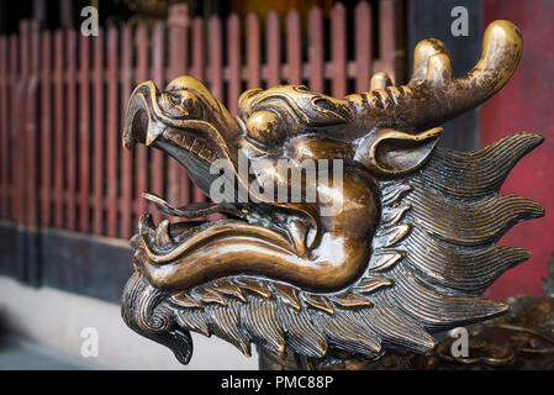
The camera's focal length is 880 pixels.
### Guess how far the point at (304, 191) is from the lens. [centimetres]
82.3

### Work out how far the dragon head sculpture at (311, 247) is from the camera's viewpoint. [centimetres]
82.7

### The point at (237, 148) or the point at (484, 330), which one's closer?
point at (237, 148)

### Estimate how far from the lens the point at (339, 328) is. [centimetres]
83.0

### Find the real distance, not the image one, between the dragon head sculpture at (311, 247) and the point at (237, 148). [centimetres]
11.7

